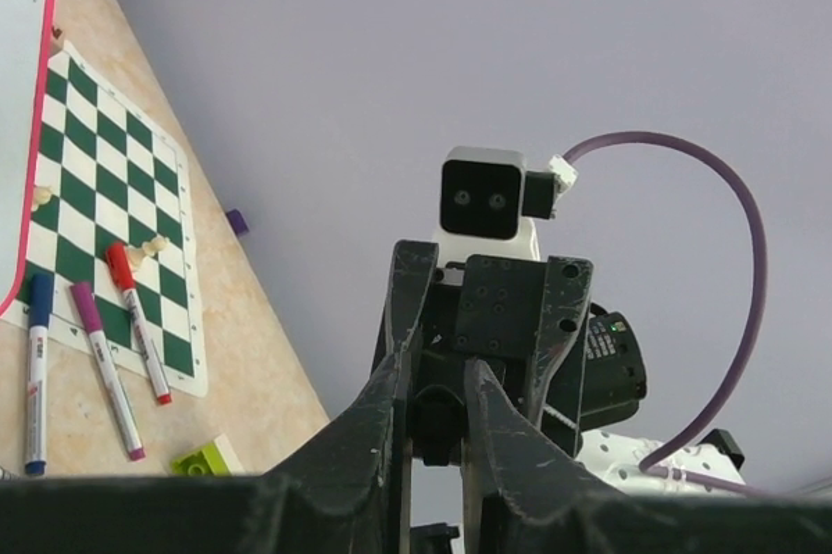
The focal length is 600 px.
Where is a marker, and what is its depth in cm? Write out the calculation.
Pixel: (84, 292)
Opposite edges: (79, 284), (137, 459)
Size in the image = sqrt((137 - 79)^2 + (459 - 284)^2) = 184 px
Physical size ≈ 13.8 cm
Depth = focal length * physical size / size in the image = 600 * 13.8 / 184 = 45.0 cm
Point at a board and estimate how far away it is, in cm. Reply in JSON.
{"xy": [111, 163], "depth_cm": 56.8}
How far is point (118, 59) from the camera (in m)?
0.670
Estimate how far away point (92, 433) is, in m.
0.413
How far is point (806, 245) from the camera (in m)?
0.753
